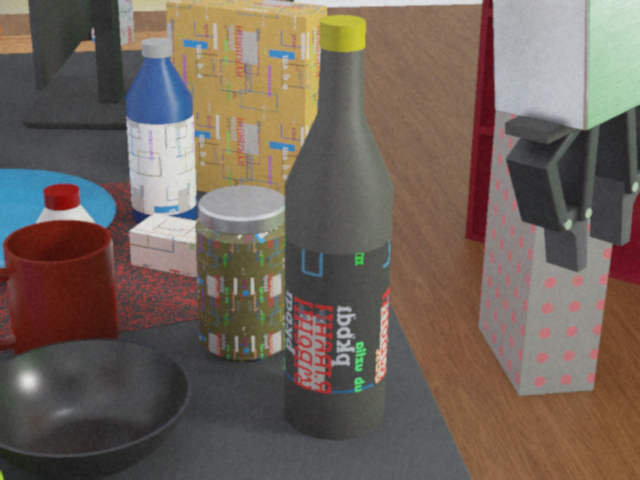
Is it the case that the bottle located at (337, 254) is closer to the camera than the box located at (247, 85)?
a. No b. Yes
b
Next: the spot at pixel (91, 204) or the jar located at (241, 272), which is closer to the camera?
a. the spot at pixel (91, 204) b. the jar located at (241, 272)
b
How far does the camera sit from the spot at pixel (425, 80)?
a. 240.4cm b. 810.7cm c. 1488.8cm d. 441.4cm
d
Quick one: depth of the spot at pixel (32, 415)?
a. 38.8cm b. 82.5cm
b
